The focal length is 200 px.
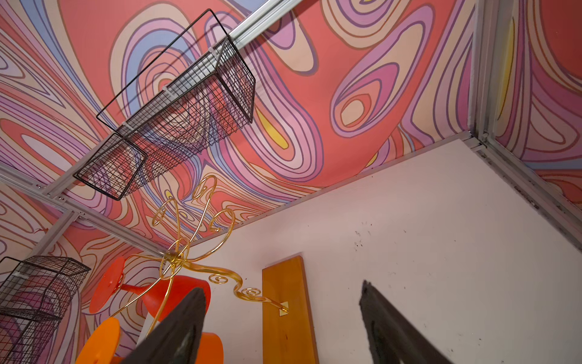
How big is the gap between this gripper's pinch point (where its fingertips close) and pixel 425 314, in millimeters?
405

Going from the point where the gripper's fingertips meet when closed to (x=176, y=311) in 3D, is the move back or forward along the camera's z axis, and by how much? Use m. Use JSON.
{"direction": "back", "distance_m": 0.017}

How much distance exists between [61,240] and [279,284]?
746 mm

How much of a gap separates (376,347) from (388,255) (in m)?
0.424

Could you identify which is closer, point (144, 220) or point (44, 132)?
point (44, 132)

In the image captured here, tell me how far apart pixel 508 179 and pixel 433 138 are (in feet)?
0.562

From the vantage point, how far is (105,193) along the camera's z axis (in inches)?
16.88

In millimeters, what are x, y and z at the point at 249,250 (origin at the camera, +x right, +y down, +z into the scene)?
(-98, 213, 674)

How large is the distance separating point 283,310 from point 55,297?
69.8cm

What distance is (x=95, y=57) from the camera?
0.440 metres

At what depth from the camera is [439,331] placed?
0.336 metres

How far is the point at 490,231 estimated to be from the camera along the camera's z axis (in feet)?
1.231

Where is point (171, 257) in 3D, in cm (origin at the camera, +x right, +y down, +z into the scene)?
(-15.3, 10.1, 28.9)

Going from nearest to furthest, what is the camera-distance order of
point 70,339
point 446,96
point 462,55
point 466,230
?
point 466,230, point 462,55, point 446,96, point 70,339

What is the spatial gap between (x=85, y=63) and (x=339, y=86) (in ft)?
1.861

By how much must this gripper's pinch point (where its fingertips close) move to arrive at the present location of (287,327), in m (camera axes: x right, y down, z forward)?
(0.020, 0.250, 0.353)

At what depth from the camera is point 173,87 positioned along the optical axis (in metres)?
0.427

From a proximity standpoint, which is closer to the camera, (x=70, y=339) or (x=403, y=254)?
(x=403, y=254)

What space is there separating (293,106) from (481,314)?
50.4 centimetres

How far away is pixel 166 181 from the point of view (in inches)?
26.62

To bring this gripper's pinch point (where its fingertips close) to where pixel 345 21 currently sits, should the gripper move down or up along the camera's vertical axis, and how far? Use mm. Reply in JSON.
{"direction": "up", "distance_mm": 337}

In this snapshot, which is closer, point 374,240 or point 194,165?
point 374,240

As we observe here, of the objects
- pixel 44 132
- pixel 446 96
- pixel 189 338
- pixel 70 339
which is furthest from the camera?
pixel 70 339

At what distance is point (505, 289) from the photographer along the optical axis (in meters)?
0.325

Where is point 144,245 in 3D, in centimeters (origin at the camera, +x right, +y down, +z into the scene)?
(-58.0, 25.8, 87.6)

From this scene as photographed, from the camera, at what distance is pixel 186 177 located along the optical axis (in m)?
0.665

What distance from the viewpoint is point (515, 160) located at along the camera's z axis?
0.455 meters
